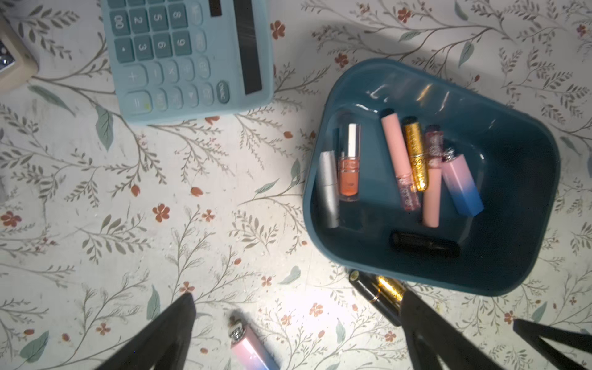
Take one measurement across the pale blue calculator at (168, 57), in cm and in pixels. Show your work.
Real size ≈ 14.5 cm
Opposite edges: (110, 63), (271, 49)
Apparent size = √((271 − 110)² + (63 − 49)²) = 162 px
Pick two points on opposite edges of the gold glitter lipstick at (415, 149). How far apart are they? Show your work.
Real size ≈ 7.9 cm
Opposite edges: (410, 117), (423, 191)
Apparent size = √((423 − 410)² + (191 − 117)²) = 75 px
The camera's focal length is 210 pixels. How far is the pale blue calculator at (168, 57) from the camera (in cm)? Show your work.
Distance = focal length × real size ÷ apparent size = 210 × 14.5 ÷ 162 = 18.8 cm
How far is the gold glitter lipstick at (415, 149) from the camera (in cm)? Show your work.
Distance = focal length × real size ÷ apparent size = 210 × 7.9 ÷ 75 = 22.1 cm
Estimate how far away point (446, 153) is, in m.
0.236
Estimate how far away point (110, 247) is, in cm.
20.6
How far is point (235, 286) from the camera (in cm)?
22.7
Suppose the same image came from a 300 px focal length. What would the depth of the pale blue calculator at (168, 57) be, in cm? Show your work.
Distance = focal length × real size ÷ apparent size = 300 × 14.5 ÷ 162 = 26.9 cm
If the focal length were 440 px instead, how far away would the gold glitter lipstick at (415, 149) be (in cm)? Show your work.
Distance = focal length × real size ÷ apparent size = 440 × 7.9 ÷ 75 = 46.3 cm
